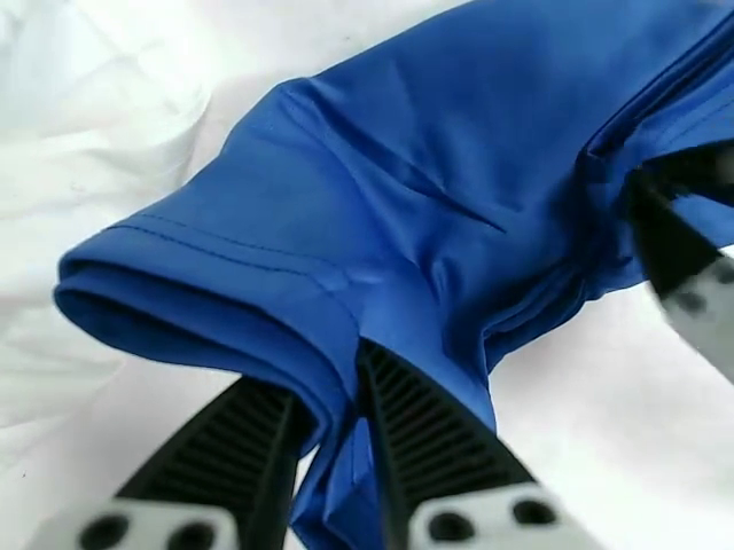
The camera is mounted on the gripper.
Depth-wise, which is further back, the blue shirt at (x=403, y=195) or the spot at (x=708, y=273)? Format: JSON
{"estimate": "blue shirt at (x=403, y=195)"}
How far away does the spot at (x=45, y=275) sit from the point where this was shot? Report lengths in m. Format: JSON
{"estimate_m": 0.200}
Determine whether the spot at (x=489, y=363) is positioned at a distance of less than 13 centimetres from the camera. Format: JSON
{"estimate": false}
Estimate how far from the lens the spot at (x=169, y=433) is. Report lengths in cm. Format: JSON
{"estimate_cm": 26.6}
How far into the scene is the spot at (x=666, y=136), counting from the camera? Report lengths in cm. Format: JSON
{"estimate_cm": 20.2}
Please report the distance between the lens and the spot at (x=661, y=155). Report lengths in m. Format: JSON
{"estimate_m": 0.203}
